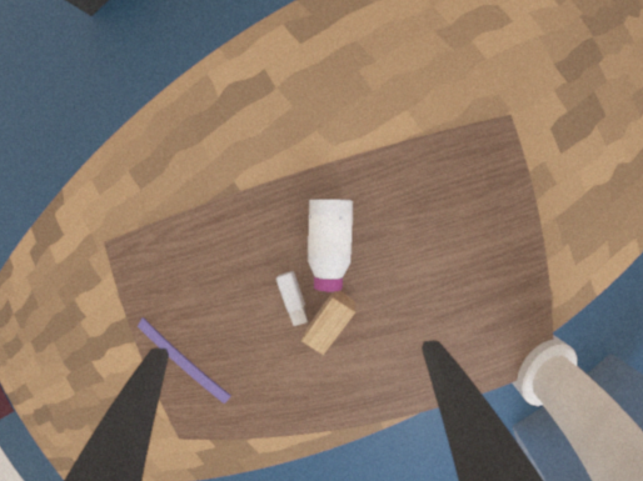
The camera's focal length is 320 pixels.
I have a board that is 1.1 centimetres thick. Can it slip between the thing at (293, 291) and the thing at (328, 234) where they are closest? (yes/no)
yes
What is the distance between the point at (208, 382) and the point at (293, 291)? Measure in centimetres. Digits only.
18.5
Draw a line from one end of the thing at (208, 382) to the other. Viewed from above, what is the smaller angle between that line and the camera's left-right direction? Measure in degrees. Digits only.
38
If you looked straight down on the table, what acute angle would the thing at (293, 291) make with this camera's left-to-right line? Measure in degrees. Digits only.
71
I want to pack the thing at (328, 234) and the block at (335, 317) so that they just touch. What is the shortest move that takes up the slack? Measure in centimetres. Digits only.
0.5
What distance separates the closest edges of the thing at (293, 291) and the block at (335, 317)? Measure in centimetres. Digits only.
0.5
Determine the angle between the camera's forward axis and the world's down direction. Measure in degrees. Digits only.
8
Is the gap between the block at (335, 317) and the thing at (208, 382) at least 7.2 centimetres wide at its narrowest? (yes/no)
yes
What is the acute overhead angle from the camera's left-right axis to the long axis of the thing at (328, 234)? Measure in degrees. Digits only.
88
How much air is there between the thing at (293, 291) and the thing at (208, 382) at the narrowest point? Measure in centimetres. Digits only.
14.7
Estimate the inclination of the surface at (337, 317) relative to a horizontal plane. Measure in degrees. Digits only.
0
